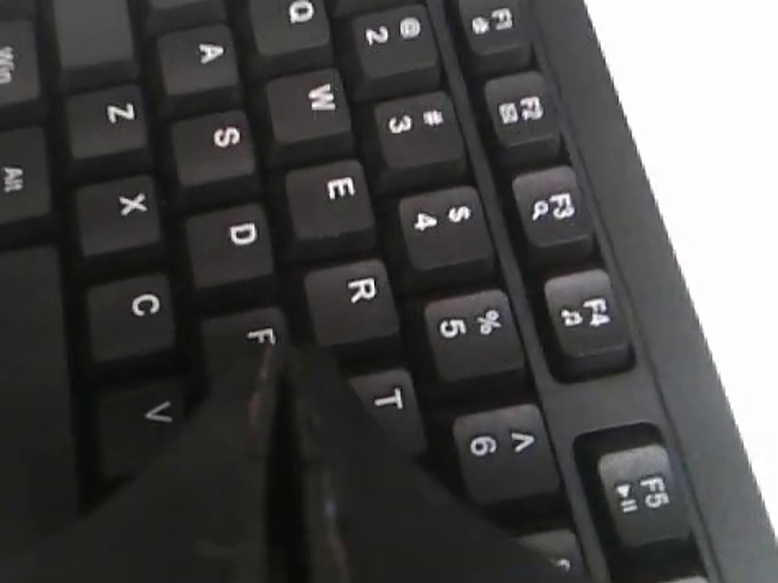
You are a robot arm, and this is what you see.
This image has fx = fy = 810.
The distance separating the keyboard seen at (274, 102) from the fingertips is 6.4 centimetres.
